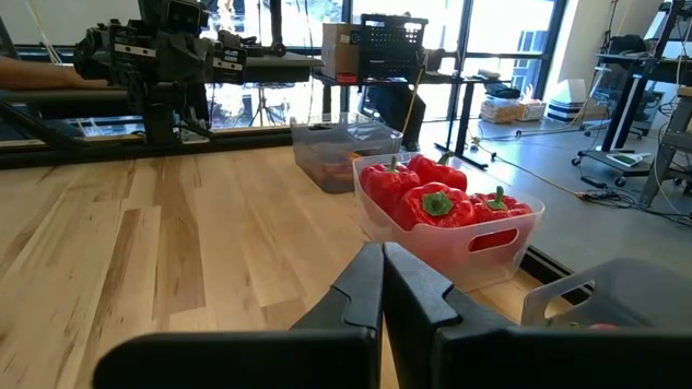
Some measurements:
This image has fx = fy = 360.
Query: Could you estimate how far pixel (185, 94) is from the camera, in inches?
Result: 25.8 in
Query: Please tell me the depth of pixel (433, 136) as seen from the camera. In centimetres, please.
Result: 395.1 cm
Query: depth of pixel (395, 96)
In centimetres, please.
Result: 283.0 cm
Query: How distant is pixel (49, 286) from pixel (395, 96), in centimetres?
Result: 272.8 cm
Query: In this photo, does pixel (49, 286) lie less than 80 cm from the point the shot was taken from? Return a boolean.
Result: True
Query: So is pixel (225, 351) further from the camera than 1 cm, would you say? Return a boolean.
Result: True
